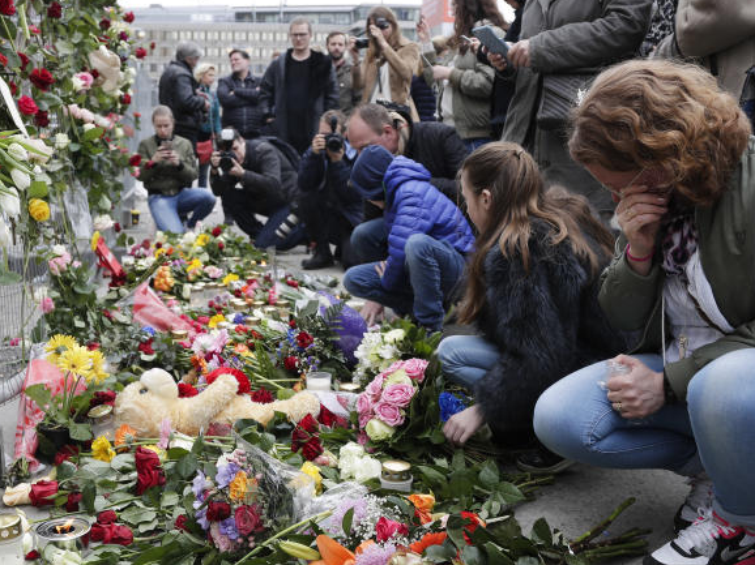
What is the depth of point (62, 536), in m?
2.291
